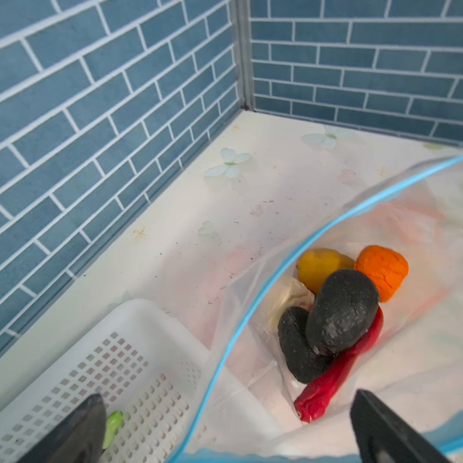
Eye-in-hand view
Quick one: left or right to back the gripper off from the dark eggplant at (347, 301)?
Left
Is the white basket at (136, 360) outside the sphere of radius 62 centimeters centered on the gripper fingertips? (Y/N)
N
